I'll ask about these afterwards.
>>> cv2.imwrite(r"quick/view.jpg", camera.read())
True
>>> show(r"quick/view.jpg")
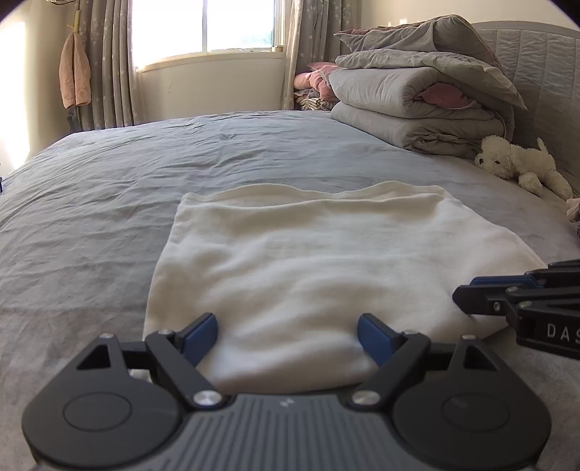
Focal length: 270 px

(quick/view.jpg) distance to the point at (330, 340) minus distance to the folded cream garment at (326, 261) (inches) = -2.6
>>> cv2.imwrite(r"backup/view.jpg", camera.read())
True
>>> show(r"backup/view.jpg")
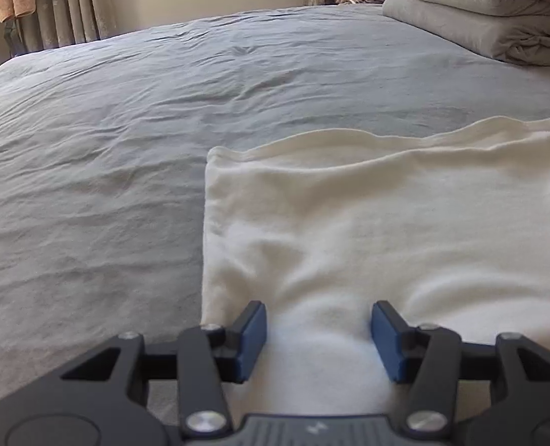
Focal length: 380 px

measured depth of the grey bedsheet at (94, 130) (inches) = 16.2
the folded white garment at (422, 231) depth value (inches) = 7.7
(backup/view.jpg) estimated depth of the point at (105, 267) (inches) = 8.7
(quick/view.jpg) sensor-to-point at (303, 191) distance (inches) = 12.1
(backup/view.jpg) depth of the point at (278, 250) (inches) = 7.4
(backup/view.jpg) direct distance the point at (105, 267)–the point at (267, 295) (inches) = 4.6
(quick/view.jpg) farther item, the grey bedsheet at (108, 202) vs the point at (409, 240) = grey bedsheet at (108, 202)
